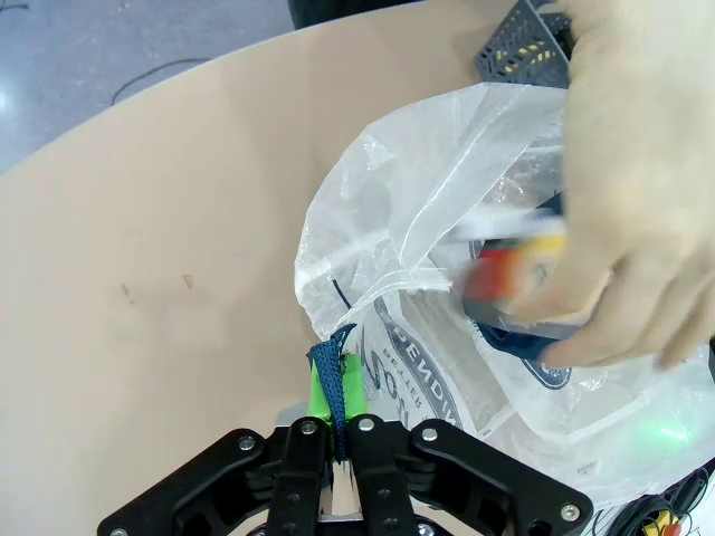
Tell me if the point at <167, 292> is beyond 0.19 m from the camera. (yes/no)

Yes

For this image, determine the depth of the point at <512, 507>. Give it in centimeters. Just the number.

7.4

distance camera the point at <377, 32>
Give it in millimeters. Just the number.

385

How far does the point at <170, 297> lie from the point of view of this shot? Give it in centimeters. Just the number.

32.0

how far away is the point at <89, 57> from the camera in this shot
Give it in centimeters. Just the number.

108.7

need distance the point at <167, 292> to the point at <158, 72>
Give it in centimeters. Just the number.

120.0

